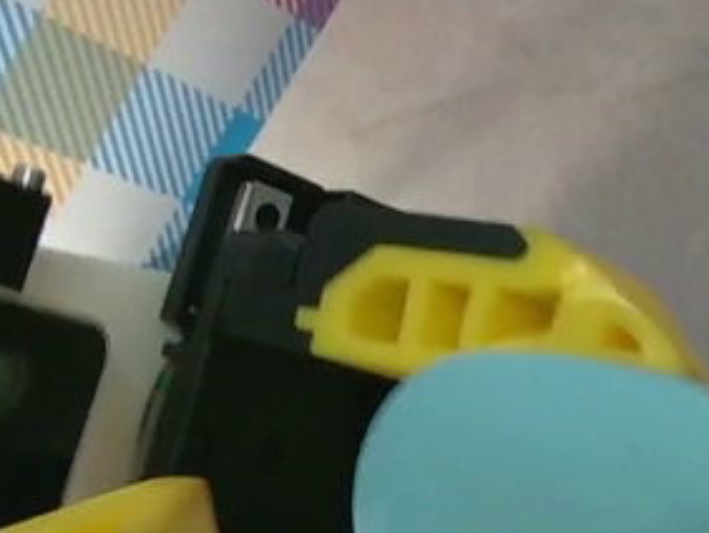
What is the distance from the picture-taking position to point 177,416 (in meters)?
0.175

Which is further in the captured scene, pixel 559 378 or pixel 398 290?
pixel 398 290

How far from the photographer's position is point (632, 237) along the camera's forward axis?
1.628ft

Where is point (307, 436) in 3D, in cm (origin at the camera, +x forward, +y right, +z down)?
(18.6, -0.8, 3.0)

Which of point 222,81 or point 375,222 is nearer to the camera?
point 375,222

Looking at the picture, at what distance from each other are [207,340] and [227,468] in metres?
0.022

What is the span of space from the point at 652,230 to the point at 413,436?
38.5 cm

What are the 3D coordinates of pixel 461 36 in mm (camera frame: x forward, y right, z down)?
(622, 69, -148)

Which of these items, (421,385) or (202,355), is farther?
(202,355)

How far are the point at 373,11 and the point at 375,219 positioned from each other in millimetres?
557

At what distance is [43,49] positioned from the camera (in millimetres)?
692

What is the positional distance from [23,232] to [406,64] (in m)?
0.521

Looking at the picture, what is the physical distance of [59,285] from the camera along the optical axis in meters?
0.174

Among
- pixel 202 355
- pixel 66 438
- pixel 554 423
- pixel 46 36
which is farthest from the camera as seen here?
pixel 46 36

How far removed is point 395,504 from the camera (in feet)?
0.440

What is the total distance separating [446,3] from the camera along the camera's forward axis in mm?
640

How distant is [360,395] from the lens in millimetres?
193

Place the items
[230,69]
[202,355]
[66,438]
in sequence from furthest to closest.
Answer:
[230,69] → [202,355] → [66,438]

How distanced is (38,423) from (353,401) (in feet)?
0.208

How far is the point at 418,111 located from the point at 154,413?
47.2 cm

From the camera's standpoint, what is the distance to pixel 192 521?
0.314 feet

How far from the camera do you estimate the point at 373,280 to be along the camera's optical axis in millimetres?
160

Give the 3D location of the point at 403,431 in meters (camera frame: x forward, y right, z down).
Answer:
(0.135, 0.007, 0.022)
